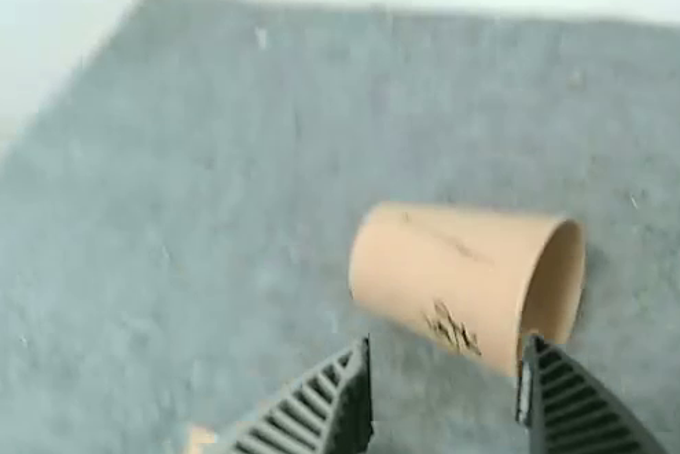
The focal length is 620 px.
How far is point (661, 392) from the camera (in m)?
0.254
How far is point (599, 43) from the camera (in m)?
0.379
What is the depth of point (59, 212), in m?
0.364
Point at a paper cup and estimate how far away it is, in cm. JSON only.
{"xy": [462, 275], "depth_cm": 23.7}
